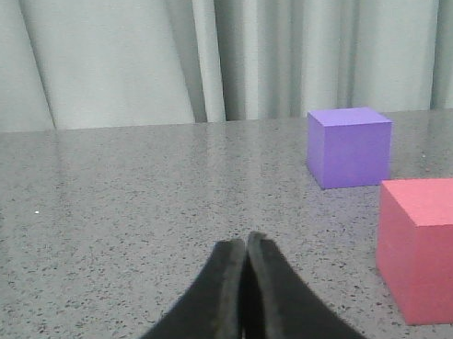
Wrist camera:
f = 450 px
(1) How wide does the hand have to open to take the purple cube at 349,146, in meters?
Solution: About 0.080 meters, judging by the image.
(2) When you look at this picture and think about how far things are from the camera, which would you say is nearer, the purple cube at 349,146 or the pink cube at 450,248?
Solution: Looks like the pink cube.
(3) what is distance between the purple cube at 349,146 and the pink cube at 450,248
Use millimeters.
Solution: Looks like 185 millimeters.
